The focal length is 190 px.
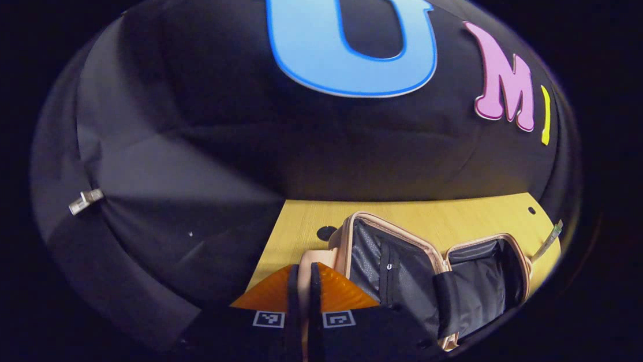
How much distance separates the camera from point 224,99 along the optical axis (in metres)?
0.268

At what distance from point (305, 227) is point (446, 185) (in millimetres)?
420

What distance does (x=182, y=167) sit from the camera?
0.350 m

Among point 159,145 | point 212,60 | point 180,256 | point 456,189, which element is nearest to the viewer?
point 212,60

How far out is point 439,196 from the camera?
19.08 inches

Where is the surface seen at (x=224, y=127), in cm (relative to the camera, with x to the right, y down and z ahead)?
(-19.0, -12.0, 31.6)

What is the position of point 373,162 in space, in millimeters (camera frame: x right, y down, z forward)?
(115, -45, 391)

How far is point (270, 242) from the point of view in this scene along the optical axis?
1.363 feet

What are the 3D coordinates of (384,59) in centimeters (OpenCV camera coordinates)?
(10.2, -21.0, 21.5)

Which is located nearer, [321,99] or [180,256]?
[321,99]

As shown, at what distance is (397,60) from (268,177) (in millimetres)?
401

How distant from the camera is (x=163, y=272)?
0.308 m

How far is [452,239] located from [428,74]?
44.9cm

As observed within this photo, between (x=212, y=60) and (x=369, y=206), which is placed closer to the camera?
(x=212, y=60)

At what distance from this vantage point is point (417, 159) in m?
0.377

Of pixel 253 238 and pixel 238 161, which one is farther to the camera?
pixel 253 238

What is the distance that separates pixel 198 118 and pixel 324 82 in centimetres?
25.6

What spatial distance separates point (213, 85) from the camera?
244 millimetres

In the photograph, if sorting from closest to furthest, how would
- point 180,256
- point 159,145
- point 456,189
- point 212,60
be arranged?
point 212,60
point 159,145
point 180,256
point 456,189

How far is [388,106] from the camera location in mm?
285

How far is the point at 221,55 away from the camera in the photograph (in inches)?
7.99

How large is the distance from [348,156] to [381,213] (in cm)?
23.7

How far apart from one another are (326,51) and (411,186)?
15.85 inches
